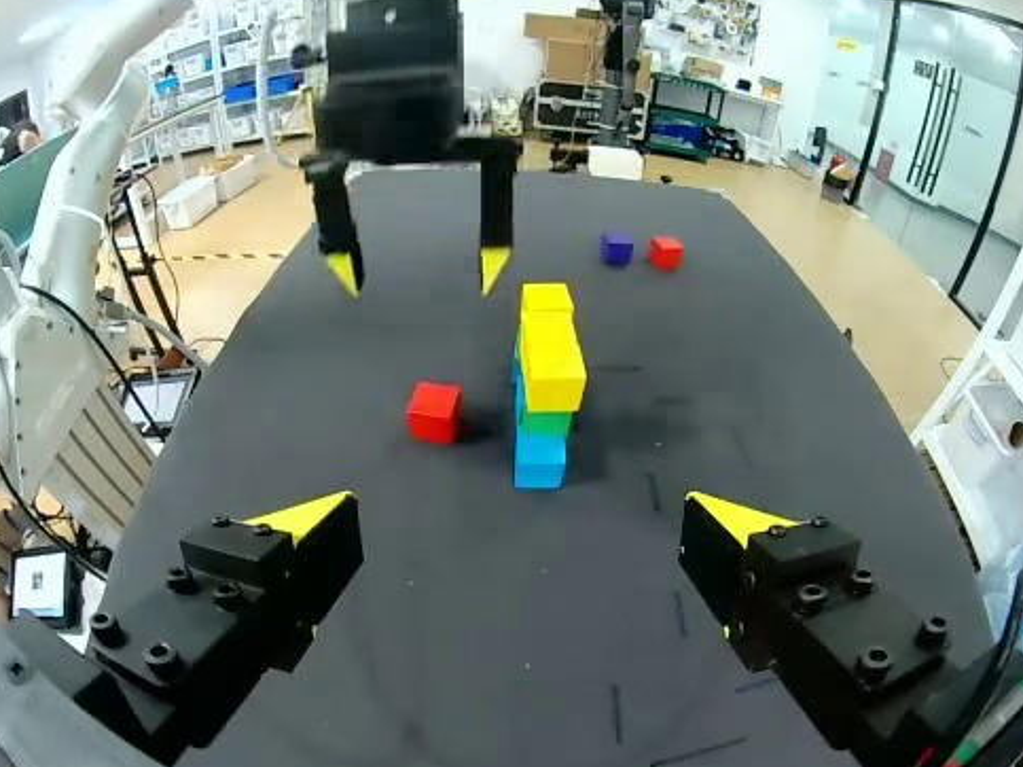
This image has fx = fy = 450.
From the camera's view, does putting your hand on the right side of the purple cube @ (619,246) and pushing move the purple cube @ (619,246) toward the red cube @ (435,401)? Yes.
From the camera's view, can you rule out the purple cube @ (619,246) being to the right of the red cube @ (435,401)? No.
Scanning the photo from top to bottom, do you reach the purple cube @ (619,246) after the red cube @ (435,401)? No.
If you crop this photo a little at a time from the bottom edge, which of the red cube @ (435,401) or the purple cube @ (619,246) gets cut off first? The red cube.
